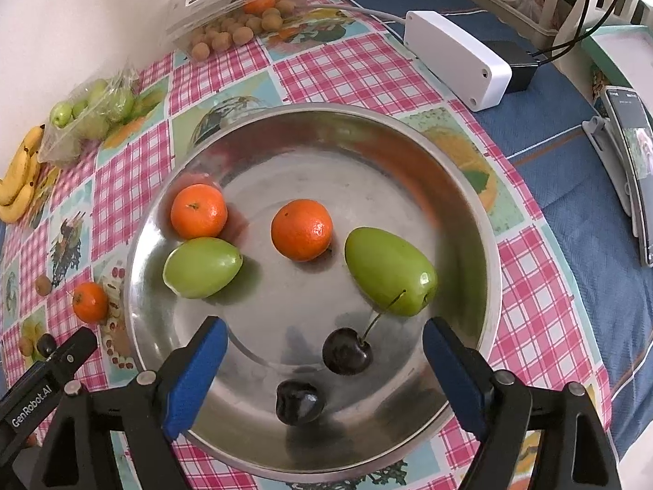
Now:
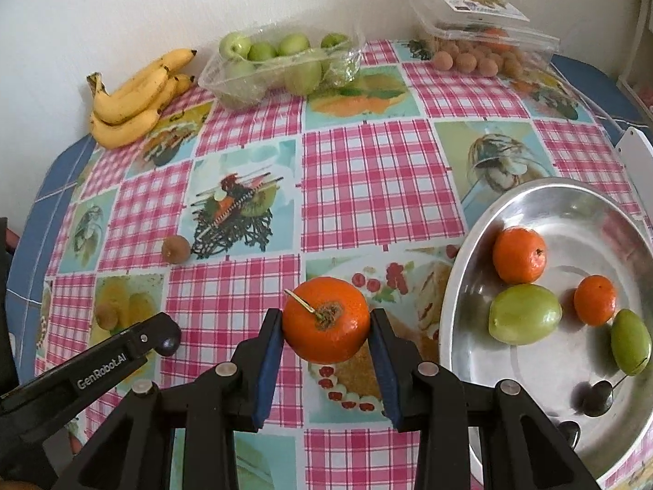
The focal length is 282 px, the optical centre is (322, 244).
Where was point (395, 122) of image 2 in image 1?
[146, 134]
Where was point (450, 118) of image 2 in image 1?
[186, 108]
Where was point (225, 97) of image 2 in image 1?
[55, 162]
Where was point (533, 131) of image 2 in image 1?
[269, 76]
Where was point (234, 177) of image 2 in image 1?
[65, 222]
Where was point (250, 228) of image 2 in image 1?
[72, 256]
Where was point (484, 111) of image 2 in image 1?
[220, 83]
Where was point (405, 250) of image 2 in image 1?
hidden
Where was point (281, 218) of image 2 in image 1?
[84, 243]
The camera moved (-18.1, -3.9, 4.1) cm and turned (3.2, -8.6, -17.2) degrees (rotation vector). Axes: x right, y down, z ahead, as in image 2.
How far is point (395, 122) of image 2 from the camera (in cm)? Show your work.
In image 1: (146, 134)
Lens distortion: too large to triangulate
Estimated depth ~ 24.0 cm
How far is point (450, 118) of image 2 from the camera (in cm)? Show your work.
In image 1: (186, 108)
Lens distortion: too large to triangulate
Estimated depth ~ 23.1 cm
